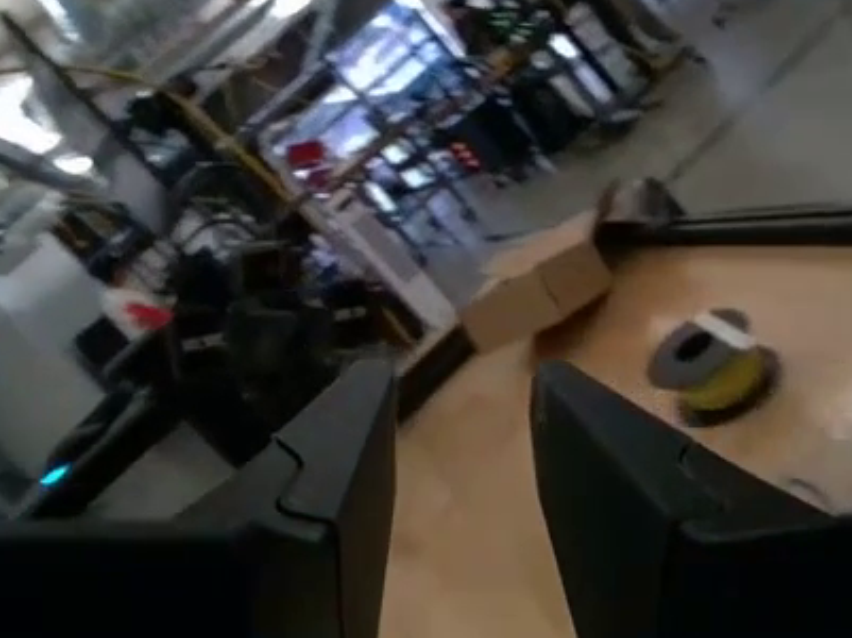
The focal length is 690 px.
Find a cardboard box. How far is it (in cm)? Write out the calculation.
Position in the image: (549, 275)
Edges: (463, 320), (596, 253)
Span in the image = sqrt((596 - 463)^2 + (320 - 253)^2) = 149 px
Physical span ≈ 14.0 cm
Depth = focal length * physical span / span in the image = 690 * 14.0 / 149 = 64.8 cm
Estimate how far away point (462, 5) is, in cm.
480.4
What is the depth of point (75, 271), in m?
4.800
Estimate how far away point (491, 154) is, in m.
4.950
